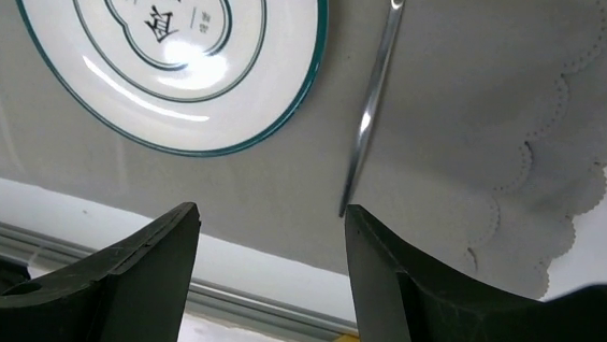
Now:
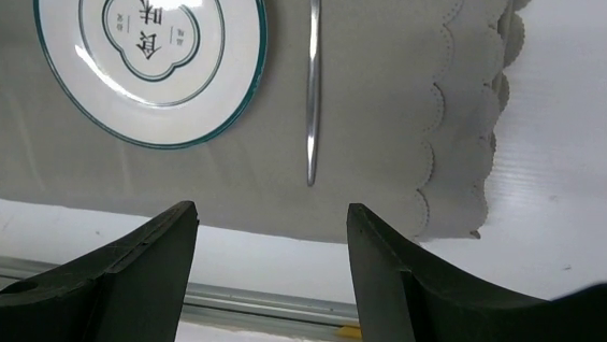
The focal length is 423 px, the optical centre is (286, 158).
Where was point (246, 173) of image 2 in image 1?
[267, 192]
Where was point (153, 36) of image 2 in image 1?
[168, 14]
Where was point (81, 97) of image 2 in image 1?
[69, 75]
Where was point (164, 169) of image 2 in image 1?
[169, 171]
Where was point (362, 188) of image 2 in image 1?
[403, 232]
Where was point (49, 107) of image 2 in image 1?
[28, 75]
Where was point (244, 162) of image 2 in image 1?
[266, 180]
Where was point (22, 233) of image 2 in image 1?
out of view
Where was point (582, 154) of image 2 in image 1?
out of view
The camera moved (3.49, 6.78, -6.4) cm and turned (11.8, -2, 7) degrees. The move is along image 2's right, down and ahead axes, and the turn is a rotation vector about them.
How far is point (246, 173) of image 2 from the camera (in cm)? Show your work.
Match in image 1: (267, 192)
Lens distortion: small
Corrected for the turn = (267, 192) rotated by (-11.8, 2, -7) degrees = (291, 283)
Parallax in y = 283 - 173 = 110 px
Pixels from centre = 283 - 158 = 125 px
Depth = (focal length × move down - pixels from centre × move ahead) / parallax = (423 × 6.78 - 125 × (-6.4)) / 110 = (2867.94 - (-800)) / 110 = 3667.94 / 110 = 33.3 cm
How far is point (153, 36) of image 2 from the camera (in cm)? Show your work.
Match in image 1: (168, 14)
Lens distortion: small
Corrected for the turn = (168, 14) rotated by (-11.8, 2, -7) degrees = (178, 120)
Parallax in y = 120 - 36 = 84 px
Pixels from centre = 120 - 158 = -38 px
Depth = (focal length × move down - pixels from centre × move ahead) / parallax = (423 × 6.78 - (-38) × (-6.4)) / 84 = (2867.94 - 243.2) / 84 = 2624.74 / 84 = 31.2 cm
